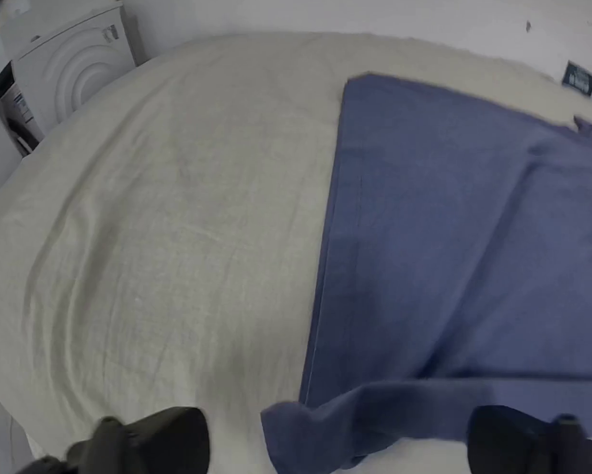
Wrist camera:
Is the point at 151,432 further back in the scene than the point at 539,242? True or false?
false
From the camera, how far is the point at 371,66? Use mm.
422 mm
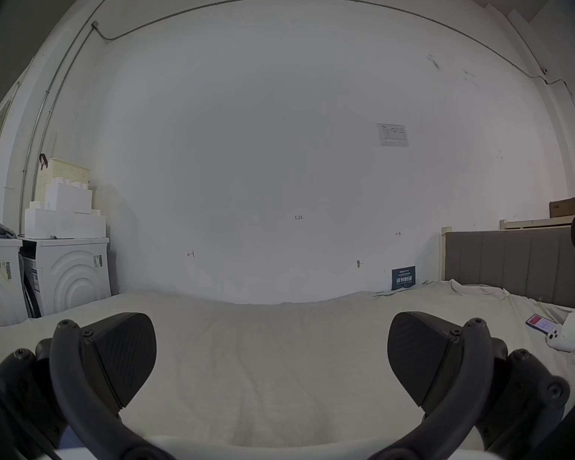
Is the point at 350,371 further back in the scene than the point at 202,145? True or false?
false
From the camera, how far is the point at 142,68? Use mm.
1156 mm
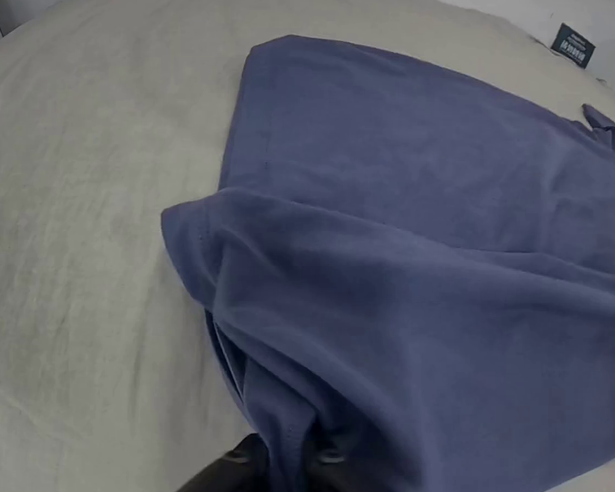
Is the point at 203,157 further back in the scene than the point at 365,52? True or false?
false
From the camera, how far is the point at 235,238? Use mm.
116 mm
